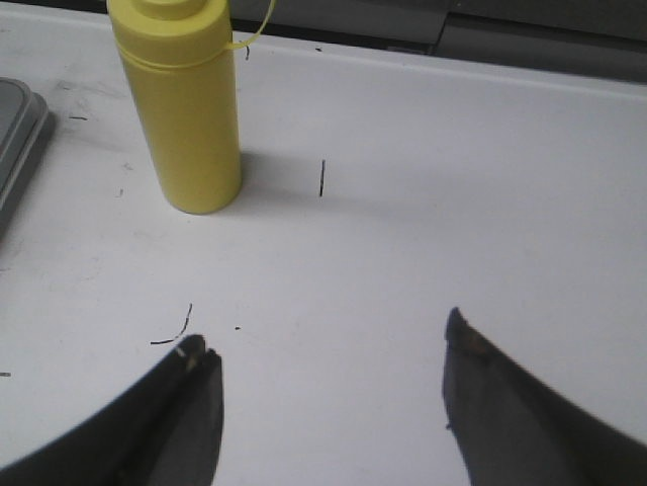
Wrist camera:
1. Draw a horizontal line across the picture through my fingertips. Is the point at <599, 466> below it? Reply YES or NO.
YES
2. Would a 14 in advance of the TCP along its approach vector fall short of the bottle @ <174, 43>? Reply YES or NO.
NO
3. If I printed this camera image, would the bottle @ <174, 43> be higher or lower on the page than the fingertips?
higher
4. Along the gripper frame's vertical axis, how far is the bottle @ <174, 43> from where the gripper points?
up 2.8 in
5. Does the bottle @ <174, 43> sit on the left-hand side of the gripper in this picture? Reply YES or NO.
YES
